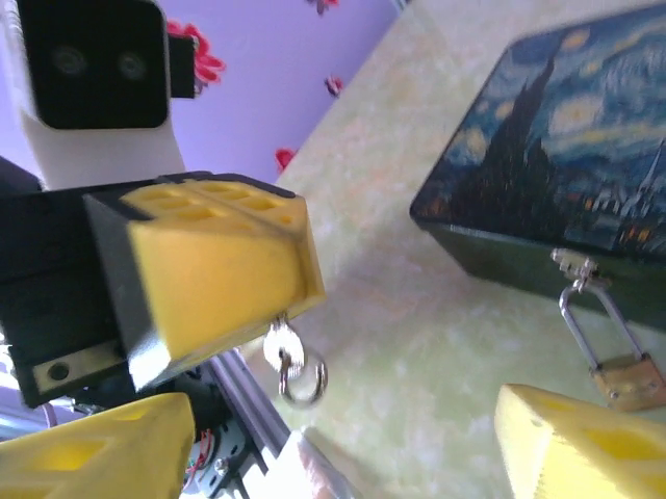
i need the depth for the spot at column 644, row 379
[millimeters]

207 millimetres

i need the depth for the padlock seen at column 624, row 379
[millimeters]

210 millimetres

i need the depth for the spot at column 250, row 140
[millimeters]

743 millimetres

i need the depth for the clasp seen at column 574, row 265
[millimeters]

206 millimetres

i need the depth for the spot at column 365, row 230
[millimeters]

465 millimetres

